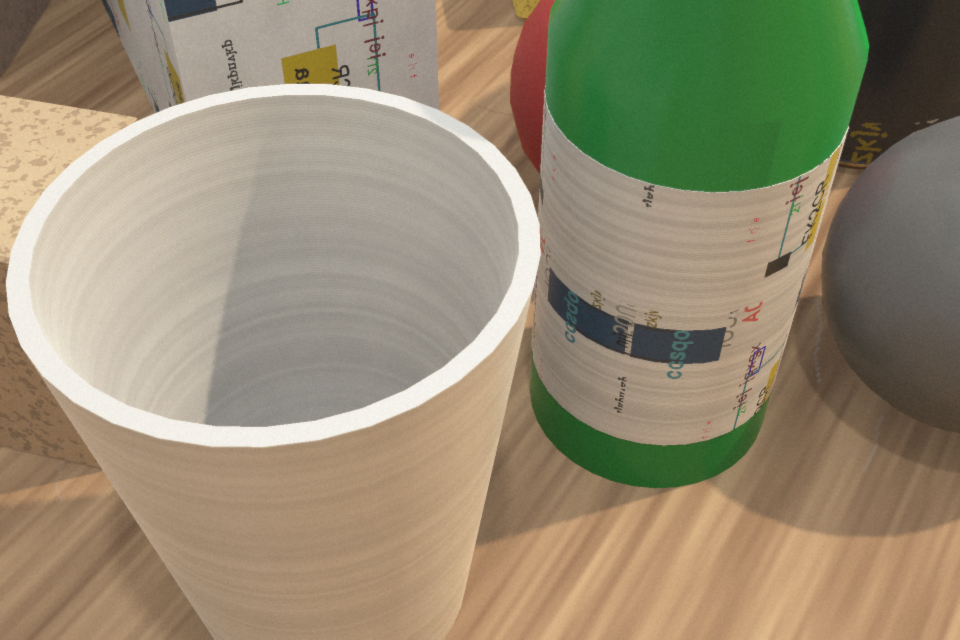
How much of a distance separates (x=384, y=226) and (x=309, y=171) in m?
0.016

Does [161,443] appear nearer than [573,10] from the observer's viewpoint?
Yes

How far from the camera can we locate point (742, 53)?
0.170 metres

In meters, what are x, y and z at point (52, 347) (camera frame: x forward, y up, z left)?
(0.153, -0.004, 0.057)

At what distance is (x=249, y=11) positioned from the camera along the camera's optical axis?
0.252m

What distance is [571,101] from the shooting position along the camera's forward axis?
0.187 m

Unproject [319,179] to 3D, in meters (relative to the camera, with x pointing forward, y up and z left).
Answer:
(0.196, 0.024, 0.027)

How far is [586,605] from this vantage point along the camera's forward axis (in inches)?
8.80

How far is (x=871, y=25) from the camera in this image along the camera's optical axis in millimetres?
280

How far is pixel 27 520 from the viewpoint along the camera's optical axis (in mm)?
237

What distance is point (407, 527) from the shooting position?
0.166 m

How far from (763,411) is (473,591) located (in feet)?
0.237

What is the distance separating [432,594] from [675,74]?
0.093 meters

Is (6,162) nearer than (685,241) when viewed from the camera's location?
No

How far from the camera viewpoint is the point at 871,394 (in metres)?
0.260

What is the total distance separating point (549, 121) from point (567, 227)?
19mm

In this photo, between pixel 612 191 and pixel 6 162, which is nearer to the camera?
pixel 612 191

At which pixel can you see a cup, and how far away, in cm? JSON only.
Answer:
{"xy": [284, 321], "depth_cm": 21.4}
